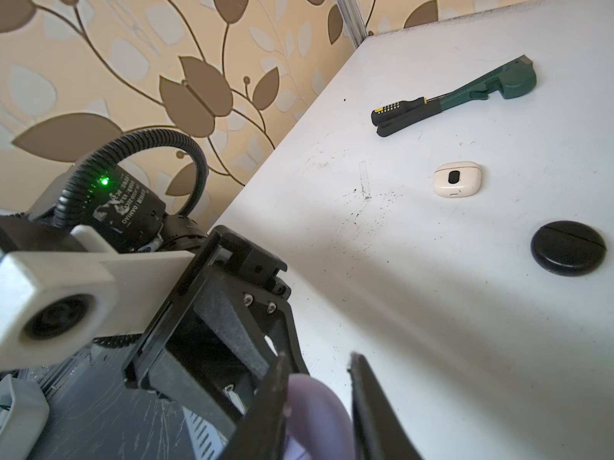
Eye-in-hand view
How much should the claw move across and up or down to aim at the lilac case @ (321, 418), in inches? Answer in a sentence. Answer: The in-plane displacement between the gripper axis and the lilac case @ (321, 418) amounts to 0.1 inches to the right and 0.5 inches down.
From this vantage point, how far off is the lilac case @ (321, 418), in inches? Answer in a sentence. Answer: Along the camera's viewing axis, the lilac case @ (321, 418) is 3.7 inches out.
